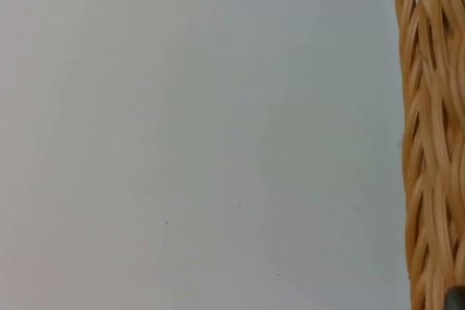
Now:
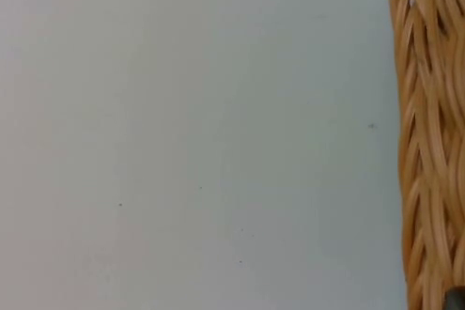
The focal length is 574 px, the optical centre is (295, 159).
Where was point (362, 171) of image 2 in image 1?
[398, 187]
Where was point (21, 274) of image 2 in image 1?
[84, 286]
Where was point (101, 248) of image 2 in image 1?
[155, 262]
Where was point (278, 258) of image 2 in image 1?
[319, 271]
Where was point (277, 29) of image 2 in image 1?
[313, 54]
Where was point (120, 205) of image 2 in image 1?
[172, 221]
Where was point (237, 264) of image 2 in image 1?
[280, 276]
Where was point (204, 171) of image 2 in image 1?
[247, 189]
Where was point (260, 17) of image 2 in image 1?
[297, 43]
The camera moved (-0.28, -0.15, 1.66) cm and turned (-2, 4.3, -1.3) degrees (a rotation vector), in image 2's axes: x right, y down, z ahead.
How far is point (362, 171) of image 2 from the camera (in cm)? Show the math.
Same point in image 1: (398, 187)
Lens distortion: small
Without the rotation = (398, 187) rotated by (2, -4.3, 1.3) degrees = (354, 169)
Parallax in x = 354 - 362 = -8 px, too small to triangulate
Depth by eye ≈ 33.4 cm
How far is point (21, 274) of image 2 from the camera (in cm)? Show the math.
Same point in image 1: (84, 286)
Lens distortion: small
Without the rotation = (84, 286) rotated by (2, -4.3, 1.3) degrees = (33, 263)
Parallax in x = 33 - 21 = 12 px
Pixels from centre = 33 - 295 = -262 px
Depth = (focal length · move right - pixels from centre · move ahead) / parallax = (574 · (-0.28) - (-262) · 1.66) / 12 = (-160.72 - (-434.92)) / 12 = 274.2 / 12 = 22.8 cm
